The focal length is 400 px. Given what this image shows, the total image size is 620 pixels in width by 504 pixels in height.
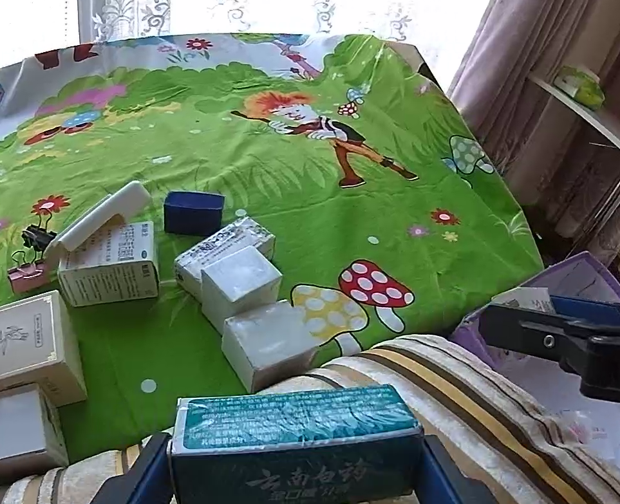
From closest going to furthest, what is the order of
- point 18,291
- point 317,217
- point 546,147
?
point 18,291 → point 317,217 → point 546,147

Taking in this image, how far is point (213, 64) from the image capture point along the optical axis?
1.991ft

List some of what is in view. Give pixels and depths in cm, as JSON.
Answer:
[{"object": "beige box", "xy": [2, 349], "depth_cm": 16.6}, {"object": "dark blue tub", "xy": [193, 212], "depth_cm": 31.2}, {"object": "green cartoon cloth", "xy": [237, 146], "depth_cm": 44.1}, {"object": "teal toothpaste box", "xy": [295, 455], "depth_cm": 9.0}]

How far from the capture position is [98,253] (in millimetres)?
241

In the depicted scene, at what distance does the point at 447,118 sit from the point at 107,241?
0.437 meters

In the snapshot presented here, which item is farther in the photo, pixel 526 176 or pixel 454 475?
pixel 526 176

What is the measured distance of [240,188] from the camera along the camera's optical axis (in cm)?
38.2

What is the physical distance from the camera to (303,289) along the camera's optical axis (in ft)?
1.000

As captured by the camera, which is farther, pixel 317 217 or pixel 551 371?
pixel 551 371

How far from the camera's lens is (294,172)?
0.422m

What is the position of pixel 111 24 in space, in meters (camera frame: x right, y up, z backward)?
(-0.343, 0.436, -0.574)

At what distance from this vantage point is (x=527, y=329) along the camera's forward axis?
139 millimetres

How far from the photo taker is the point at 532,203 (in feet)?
5.339

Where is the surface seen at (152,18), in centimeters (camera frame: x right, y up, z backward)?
(-27.1, 44.0, -59.3)

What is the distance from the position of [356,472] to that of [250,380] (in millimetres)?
135

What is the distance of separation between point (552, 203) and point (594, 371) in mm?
1809

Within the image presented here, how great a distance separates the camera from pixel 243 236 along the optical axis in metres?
0.298

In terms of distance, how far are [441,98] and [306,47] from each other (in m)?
0.318
